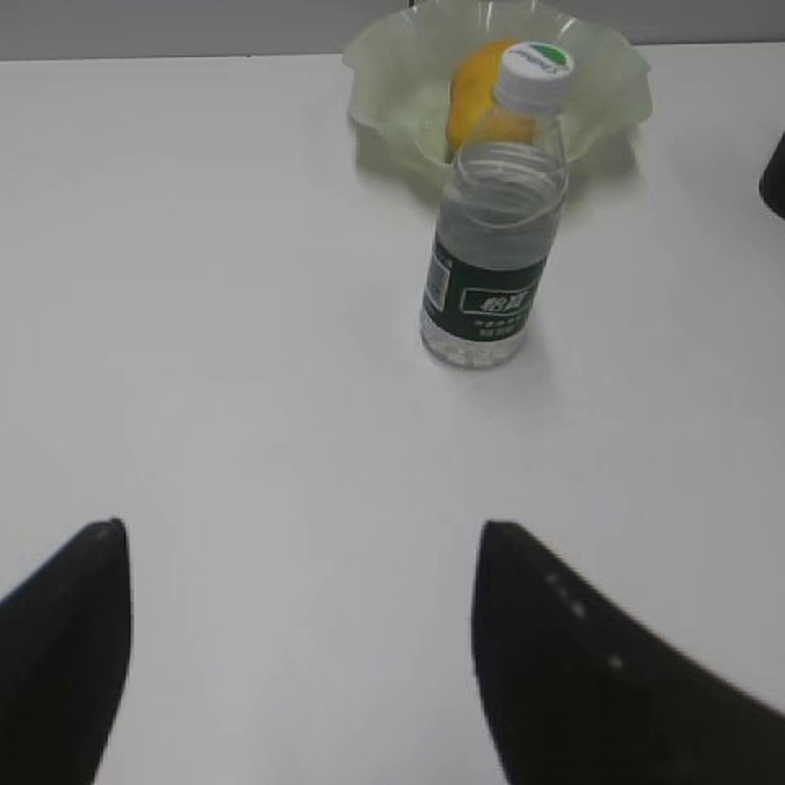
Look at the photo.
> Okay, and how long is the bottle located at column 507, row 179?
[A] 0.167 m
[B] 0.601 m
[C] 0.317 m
A
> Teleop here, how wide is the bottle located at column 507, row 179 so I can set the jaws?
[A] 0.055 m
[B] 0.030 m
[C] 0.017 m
A
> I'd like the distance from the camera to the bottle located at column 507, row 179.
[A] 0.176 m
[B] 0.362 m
B
